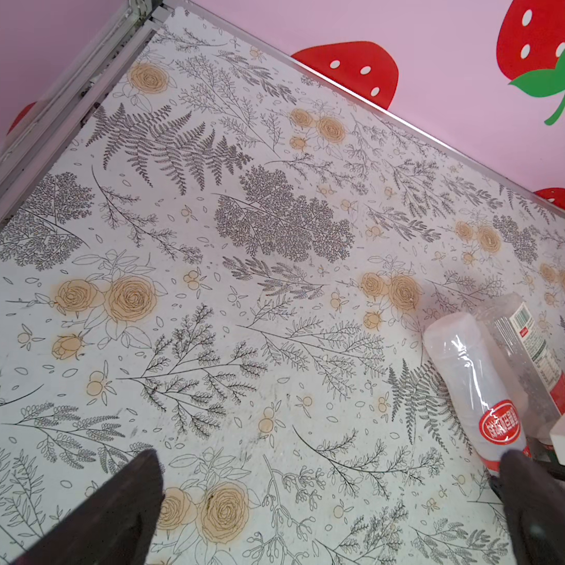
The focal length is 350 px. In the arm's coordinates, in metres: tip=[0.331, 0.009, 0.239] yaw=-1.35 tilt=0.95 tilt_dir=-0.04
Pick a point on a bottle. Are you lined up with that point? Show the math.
Bottle: pixel (456, 340)
Where the gripper would land if it went straight down: (237, 454)
Gap right in the picture ≈ 0.193 m
Gap up in the picture ≈ 0.091 m
Picture right, in the arm's axes = (cos(yaw), sin(yaw)) = (cos(-1.35), sin(-1.35)) = (0.219, -0.976)
Picture up, in the arm's axes = (-sin(yaw), cos(yaw)) = (0.976, 0.219)
Move = gap right × picture right + gap up × picture up = 0.193 × (0.219, -0.976) + 0.091 × (0.976, 0.219) = (0.131, -0.168) m
Target = tip + move = (0.331, 0.009) + (0.131, -0.168) = (0.462, -0.159) m
Length of the move = √(0.131² + (-0.168)²) = 0.213 m
Lined up (within 0.02 m)? 0.213 ≥ 0.02, so no
